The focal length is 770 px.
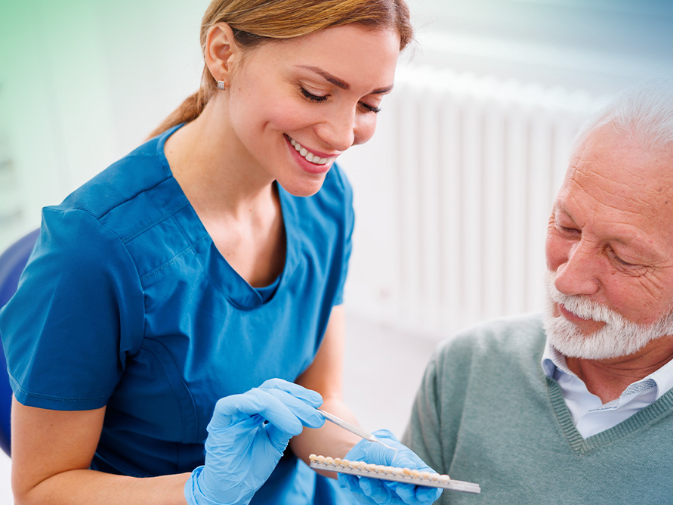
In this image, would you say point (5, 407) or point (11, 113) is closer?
point (5, 407)

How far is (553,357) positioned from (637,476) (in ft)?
0.74

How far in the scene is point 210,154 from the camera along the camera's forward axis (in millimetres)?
1197

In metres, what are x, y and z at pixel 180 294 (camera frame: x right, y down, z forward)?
(-0.23, 0.06, 1.15)

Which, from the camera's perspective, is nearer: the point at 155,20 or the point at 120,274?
the point at 120,274

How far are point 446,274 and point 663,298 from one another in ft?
5.08

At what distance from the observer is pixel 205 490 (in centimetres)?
110

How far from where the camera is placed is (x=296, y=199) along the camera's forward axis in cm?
140

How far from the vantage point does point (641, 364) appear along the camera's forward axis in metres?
1.22

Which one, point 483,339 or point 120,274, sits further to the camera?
point 483,339

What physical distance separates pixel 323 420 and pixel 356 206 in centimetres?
185

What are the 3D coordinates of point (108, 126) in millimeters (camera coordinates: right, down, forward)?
(-746, -412, 2592)

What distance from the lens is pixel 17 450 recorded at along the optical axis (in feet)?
3.69

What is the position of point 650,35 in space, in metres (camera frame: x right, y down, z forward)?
(0.85, -0.59, 2.05)

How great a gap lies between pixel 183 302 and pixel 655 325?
712 mm

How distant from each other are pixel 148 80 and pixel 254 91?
171 centimetres

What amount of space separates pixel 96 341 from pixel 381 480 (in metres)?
0.46

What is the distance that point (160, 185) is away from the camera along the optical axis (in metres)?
1.17

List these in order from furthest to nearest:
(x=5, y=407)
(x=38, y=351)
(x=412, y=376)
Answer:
(x=412, y=376), (x=5, y=407), (x=38, y=351)

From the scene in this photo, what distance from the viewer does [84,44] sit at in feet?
8.12

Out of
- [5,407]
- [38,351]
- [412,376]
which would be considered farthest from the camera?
[412,376]

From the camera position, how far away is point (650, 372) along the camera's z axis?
4.01 feet

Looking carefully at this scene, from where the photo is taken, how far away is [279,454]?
3.86ft
